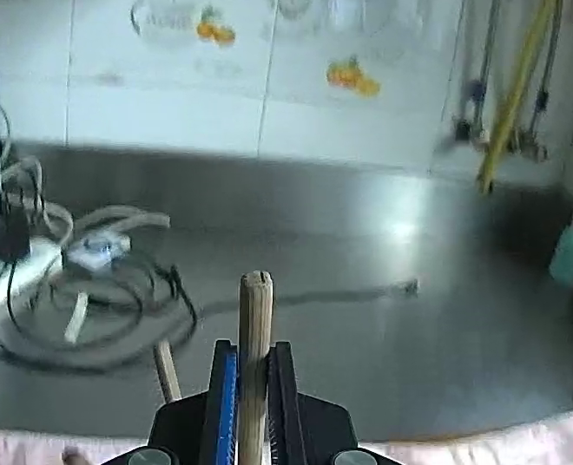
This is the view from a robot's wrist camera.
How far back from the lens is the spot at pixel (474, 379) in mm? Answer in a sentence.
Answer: From the lens, the spot at pixel (474, 379) is about 624 mm away.
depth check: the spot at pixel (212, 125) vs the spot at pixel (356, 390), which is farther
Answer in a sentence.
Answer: Between the spot at pixel (212, 125) and the spot at pixel (356, 390), the object deeper in the scene is the spot at pixel (212, 125).
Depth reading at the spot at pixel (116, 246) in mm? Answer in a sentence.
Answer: The distance from the camera to the spot at pixel (116, 246) is 762 mm.
